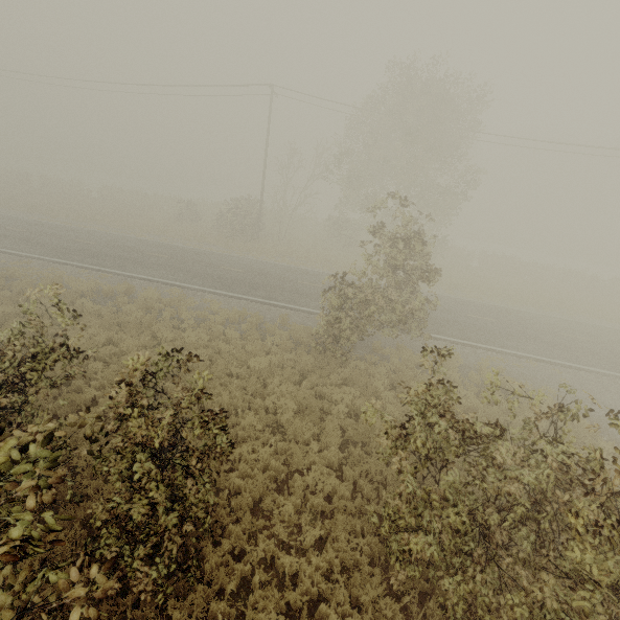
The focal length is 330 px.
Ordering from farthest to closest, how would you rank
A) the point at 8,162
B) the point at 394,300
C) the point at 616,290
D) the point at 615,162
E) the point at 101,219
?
the point at 8,162 → the point at 615,162 → the point at 616,290 → the point at 101,219 → the point at 394,300

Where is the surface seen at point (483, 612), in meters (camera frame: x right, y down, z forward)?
(2.73, 4.75, 5.36)

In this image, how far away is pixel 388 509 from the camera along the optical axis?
5.65 metres

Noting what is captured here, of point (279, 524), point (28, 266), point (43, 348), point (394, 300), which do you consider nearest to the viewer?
point (43, 348)

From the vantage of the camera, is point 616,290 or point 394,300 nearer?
point 394,300

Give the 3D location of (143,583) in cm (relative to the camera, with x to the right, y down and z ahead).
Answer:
(-244, 401, 500)

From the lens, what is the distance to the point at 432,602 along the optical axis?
5.91m

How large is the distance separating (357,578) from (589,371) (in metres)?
15.0

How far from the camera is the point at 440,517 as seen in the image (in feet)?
18.1

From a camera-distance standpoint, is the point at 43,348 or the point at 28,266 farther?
the point at 28,266

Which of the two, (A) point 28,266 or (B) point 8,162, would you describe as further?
(B) point 8,162

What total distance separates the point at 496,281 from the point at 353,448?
24.0 meters

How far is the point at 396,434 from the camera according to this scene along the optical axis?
5.37m

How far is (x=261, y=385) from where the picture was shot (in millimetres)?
11309

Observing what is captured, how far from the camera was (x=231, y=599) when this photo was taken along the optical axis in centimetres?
579

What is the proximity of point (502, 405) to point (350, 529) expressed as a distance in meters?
8.23

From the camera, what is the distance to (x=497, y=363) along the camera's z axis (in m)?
14.8

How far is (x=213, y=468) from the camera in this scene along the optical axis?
7387 millimetres

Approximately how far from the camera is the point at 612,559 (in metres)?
3.38

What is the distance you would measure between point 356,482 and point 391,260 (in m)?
7.17

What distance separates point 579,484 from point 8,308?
16996mm
